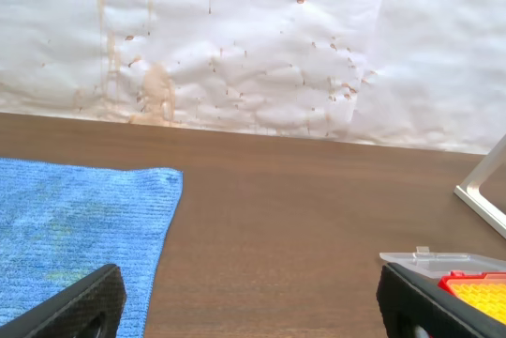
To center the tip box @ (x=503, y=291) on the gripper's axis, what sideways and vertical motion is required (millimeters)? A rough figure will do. right: 222 / down: 141
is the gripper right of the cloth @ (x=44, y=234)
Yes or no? yes
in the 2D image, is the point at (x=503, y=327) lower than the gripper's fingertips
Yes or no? yes
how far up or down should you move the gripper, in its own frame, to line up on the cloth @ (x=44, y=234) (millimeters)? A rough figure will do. down: 129
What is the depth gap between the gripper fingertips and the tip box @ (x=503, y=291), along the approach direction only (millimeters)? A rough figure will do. 135
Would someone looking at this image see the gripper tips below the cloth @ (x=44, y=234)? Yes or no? yes
